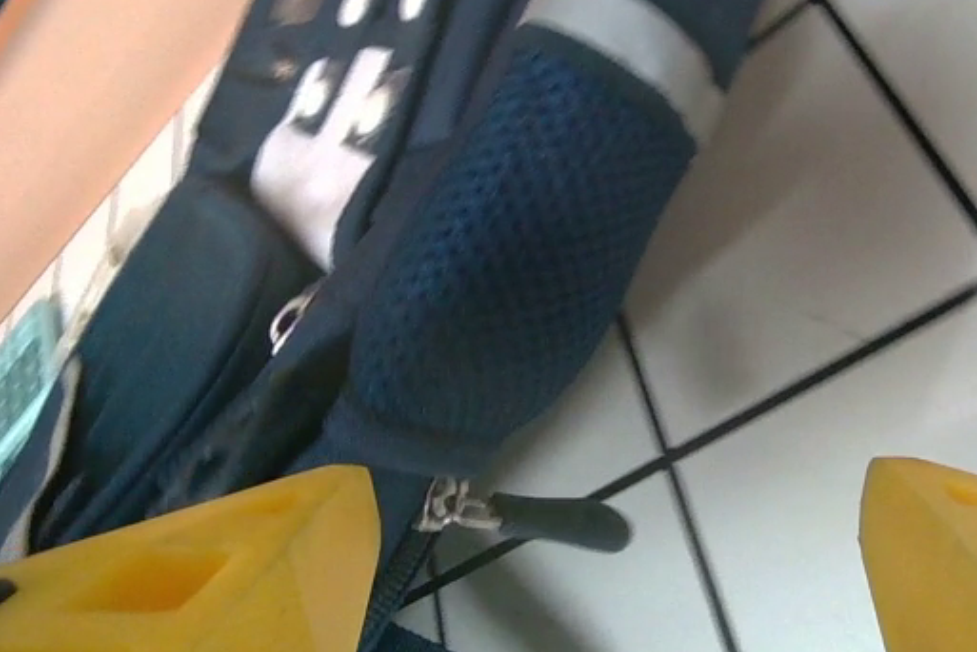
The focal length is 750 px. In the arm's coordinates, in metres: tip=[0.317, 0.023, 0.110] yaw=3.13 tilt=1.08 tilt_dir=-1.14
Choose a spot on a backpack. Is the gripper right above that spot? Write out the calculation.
Backpack: pixel (459, 254)
Spot straight below the gripper: (906, 535)
Error right in the picture ≈ -0.030 m
Error up in the picture ≈ 0.042 m
Picture right, in the arm's axes = (cos(yaw), sin(yaw)) = (cos(3.13), sin(3.13)) = (-1.000, 0.012)
Picture up, in the arm's axes = (-sin(yaw), cos(yaw)) = (-0.012, -1.000)
Move = error right · picture right + error up · picture up = -0.030 · (-1.000, 0.012) + 0.042 · (-0.012, -1.000) = (0.029, -0.042) m
New position = tip + move = (0.317, 0.023) + (0.029, -0.042) = (0.346, -0.019) m
Length of the move = √(0.029² + (-0.042)²) = 0.051 m
Lined up (within 0.02 m)? 0.051 ≥ 0.02, so no
